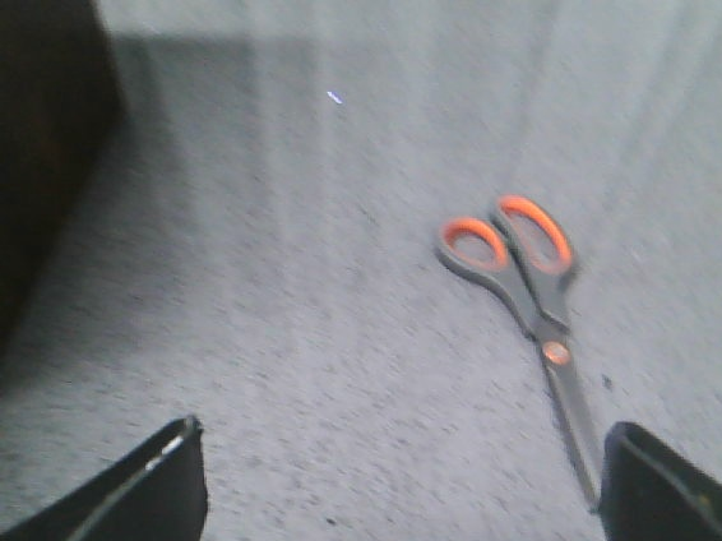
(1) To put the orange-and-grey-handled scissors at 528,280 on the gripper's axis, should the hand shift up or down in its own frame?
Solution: down
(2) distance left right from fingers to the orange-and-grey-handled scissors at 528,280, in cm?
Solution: 6.7 centimeters right
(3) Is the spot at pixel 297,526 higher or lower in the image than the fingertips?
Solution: lower
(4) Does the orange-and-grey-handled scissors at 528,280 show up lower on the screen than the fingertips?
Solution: no
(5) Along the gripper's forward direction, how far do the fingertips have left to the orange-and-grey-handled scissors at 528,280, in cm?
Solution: 22.9 centimeters
